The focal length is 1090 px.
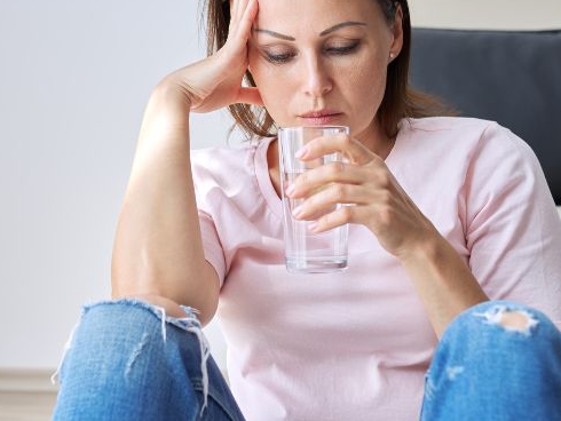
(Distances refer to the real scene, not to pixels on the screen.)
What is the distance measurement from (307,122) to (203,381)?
41 cm

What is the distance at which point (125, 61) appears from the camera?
277cm

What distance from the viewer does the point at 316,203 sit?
1.05 meters

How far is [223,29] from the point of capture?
142 cm

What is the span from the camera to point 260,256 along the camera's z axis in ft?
4.24

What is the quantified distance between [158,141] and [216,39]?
0.73 feet

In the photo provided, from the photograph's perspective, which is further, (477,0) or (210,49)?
(477,0)

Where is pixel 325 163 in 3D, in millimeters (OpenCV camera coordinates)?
(44, -46, 1056)

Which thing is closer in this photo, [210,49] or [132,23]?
[210,49]

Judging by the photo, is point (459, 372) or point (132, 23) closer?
point (459, 372)

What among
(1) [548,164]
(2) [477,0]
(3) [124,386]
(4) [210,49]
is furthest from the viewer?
(2) [477,0]

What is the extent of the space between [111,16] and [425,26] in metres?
0.86

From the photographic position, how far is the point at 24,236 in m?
2.85

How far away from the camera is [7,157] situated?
2.84 metres

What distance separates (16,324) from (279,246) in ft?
5.77

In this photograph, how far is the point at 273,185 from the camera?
1.33m

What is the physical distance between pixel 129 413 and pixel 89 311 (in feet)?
0.41

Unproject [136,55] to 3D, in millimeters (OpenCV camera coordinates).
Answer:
(-365, -394, 2772)

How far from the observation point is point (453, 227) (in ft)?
4.14

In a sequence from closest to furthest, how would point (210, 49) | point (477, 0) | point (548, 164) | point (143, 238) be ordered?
point (143, 238) < point (210, 49) < point (548, 164) < point (477, 0)

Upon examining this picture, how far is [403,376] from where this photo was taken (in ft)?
3.98

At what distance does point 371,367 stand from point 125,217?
322 mm

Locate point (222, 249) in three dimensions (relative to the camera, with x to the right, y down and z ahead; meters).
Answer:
(-0.07, 0.05, 1.29)
